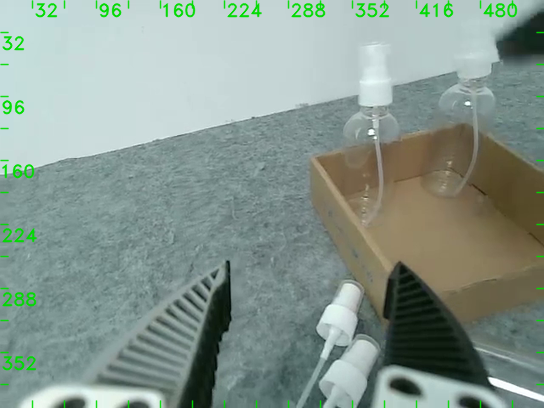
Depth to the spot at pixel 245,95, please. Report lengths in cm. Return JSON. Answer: {"answer_cm": 45.4}
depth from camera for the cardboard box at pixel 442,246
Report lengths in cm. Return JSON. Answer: {"answer_cm": 28.4}
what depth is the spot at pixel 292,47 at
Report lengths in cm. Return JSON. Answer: {"answer_cm": 44.0}
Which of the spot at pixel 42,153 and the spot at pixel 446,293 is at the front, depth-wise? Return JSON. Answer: {"answer": "spot at pixel 446,293"}
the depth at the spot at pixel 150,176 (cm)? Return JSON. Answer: {"answer_cm": 38.2}
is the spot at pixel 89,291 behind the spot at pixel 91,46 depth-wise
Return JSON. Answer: {"answer": false}
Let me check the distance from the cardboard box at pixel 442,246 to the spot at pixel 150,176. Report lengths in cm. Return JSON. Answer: {"answer_cm": 27.2}
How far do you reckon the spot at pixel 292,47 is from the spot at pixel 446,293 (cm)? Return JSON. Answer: {"answer_cm": 33.4}
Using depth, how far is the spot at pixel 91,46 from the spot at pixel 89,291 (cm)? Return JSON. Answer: {"answer_cm": 24.7}
